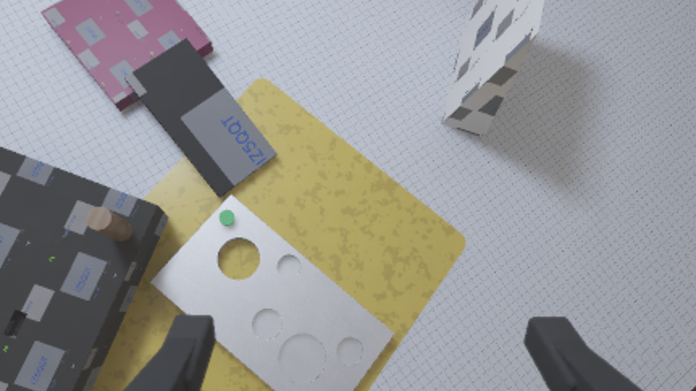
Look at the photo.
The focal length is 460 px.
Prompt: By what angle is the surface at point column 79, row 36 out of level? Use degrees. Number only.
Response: 0

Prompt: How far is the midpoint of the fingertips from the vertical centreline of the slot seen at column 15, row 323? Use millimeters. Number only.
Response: 190

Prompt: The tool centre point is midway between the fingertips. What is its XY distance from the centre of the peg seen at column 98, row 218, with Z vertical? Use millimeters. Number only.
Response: 138

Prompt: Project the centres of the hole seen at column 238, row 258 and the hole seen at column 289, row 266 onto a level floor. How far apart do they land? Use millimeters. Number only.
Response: 44

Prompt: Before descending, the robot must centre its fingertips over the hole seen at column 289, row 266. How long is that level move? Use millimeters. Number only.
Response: 37

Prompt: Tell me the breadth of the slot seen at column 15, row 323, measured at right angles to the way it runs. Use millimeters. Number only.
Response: 9

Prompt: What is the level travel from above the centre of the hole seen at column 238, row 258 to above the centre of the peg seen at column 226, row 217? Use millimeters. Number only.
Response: 36

